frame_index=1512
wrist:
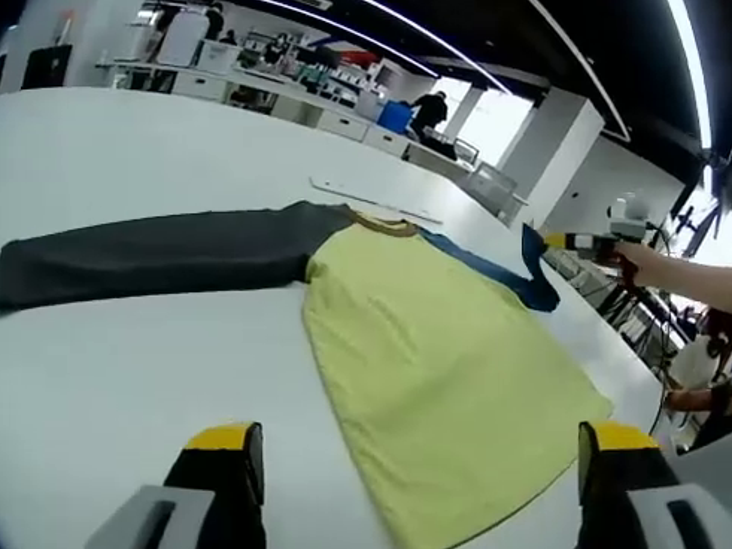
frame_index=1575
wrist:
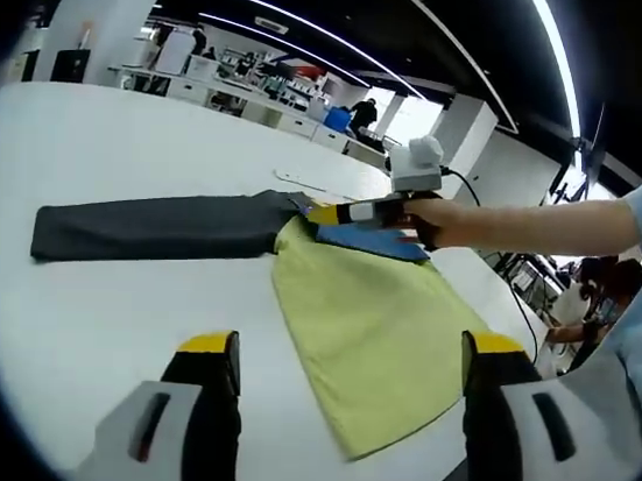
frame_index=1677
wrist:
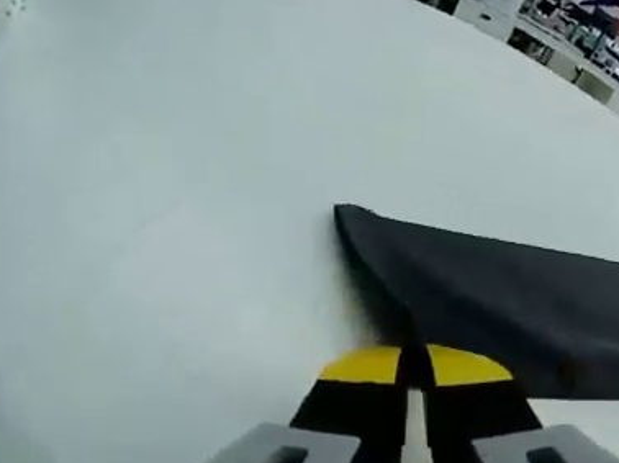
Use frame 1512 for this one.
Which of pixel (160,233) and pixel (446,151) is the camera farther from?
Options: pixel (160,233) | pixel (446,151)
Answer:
pixel (446,151)
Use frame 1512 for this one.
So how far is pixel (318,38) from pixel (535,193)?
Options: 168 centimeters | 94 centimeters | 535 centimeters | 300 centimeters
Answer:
535 centimeters
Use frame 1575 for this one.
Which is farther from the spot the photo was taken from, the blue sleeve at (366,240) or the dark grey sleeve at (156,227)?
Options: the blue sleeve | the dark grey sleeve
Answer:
the blue sleeve
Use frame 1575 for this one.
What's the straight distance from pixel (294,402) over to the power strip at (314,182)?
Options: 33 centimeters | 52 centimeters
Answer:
52 centimeters
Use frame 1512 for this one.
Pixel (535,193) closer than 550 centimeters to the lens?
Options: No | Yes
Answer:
Yes
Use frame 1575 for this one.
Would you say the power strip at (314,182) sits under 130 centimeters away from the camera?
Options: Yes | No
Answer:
Yes
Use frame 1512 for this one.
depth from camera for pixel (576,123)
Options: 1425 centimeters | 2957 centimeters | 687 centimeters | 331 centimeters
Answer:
331 centimeters
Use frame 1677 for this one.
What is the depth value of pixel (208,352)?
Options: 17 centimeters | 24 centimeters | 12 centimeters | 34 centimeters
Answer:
12 centimeters
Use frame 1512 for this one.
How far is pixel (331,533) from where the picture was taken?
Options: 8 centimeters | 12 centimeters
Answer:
12 centimeters
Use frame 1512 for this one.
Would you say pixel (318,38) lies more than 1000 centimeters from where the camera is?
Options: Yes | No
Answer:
No
